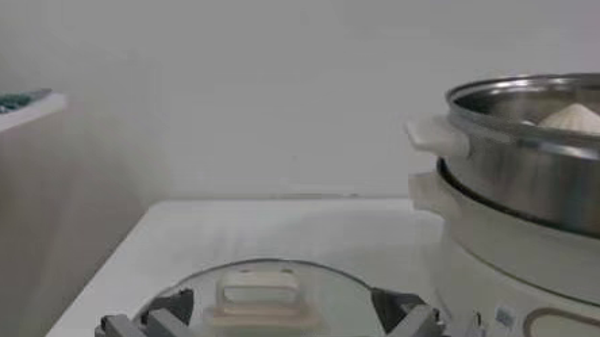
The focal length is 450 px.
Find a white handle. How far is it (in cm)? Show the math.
Pixel: (435, 137)
Edges: (408, 137), (466, 137)
Apparent size = 466 - 408 = 58 px
Real size ≈ 4.9 cm
Depth = focal length × real size / apparent size = 450 × 4.9 / 58 = 38.0 cm
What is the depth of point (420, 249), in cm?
59.5
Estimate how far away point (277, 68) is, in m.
0.710
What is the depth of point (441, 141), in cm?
39.2
